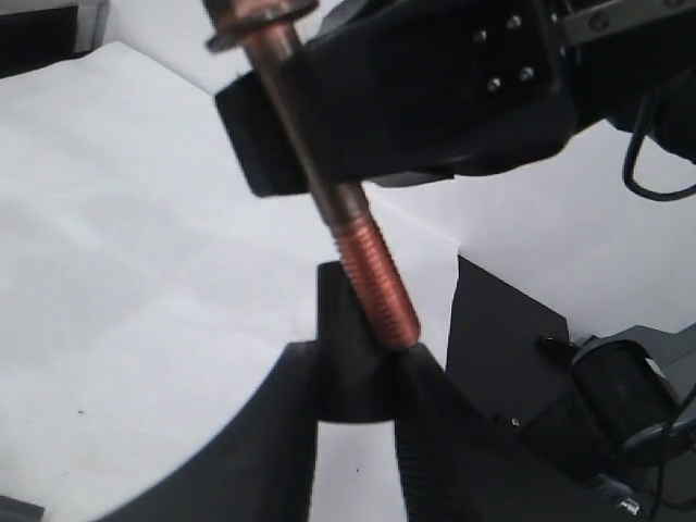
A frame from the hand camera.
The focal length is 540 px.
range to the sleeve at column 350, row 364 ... 11 centimetres
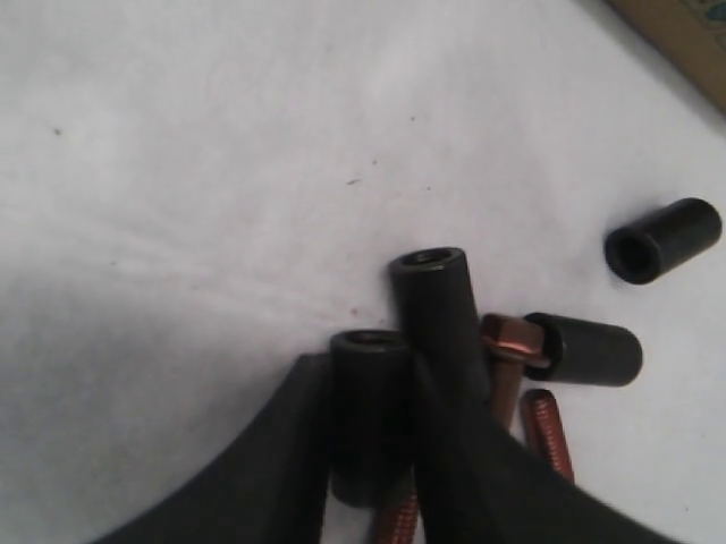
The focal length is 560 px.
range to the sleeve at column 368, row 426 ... 11 centimetres
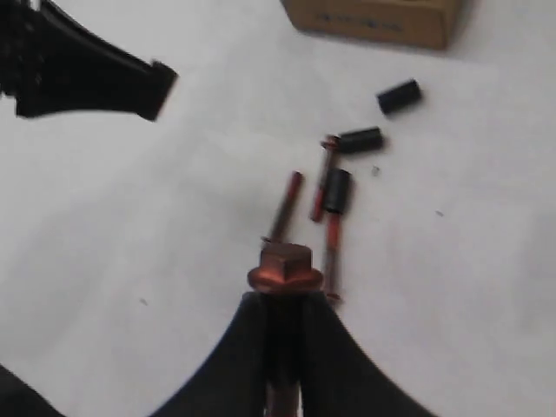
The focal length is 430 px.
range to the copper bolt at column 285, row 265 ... 10 centimetres
